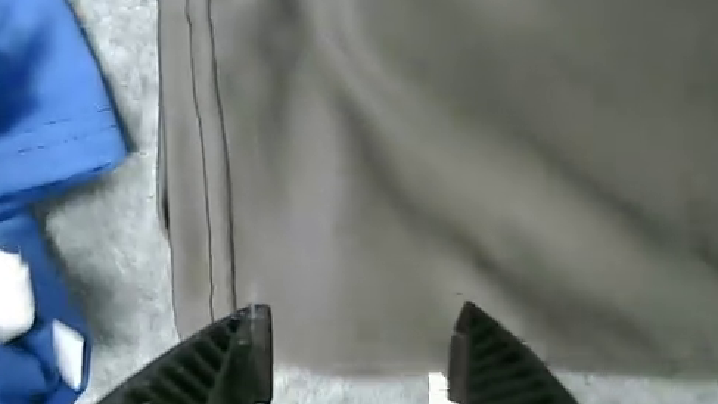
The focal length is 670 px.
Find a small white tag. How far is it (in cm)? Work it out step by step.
Location: (68, 341)
Endpoints: (68, 328), (68, 384)
Size in the image = 384 − 328 = 56 px
Real size ≈ 1.7 cm
Distance from the camera = focal length × real size / size in the image = 670 × 1.7 / 56 = 20.3 cm
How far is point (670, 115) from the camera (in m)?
0.197
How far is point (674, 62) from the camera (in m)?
0.193
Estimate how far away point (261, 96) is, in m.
0.198
